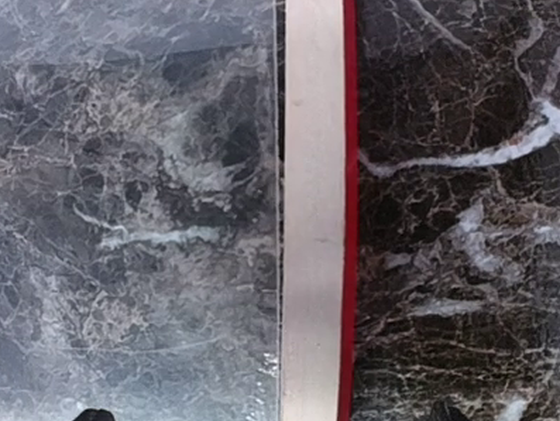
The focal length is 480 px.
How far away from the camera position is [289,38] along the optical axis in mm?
136

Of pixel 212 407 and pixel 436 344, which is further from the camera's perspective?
pixel 212 407

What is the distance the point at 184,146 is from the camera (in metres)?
0.15

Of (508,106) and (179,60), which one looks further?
(179,60)

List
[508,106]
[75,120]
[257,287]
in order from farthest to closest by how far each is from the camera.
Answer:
[75,120]
[257,287]
[508,106]

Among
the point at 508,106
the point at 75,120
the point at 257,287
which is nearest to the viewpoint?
the point at 508,106

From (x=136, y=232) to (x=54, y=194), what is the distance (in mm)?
42

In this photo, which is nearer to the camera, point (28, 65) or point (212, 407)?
point (212, 407)

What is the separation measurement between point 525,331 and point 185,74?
0.437 ft

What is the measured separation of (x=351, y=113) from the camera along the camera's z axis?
0.441 ft

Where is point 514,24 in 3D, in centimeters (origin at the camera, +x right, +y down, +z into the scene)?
(6.9, -5.4, 12.3)

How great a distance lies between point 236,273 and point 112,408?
76 millimetres

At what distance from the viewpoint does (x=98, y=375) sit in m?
0.17

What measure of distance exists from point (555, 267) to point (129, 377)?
5.68 inches

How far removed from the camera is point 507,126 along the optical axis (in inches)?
4.91

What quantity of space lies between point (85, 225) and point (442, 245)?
0.12 m

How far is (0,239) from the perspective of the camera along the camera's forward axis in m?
0.18

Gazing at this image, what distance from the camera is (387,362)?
0.13 m

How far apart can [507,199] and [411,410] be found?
0.219 feet

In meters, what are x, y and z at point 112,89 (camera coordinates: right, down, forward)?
(-0.061, -0.044, 0.165)

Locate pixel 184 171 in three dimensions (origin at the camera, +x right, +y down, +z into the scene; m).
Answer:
(-0.031, -0.013, 0.155)

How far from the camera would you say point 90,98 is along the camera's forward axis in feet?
0.55

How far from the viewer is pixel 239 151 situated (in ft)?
0.49
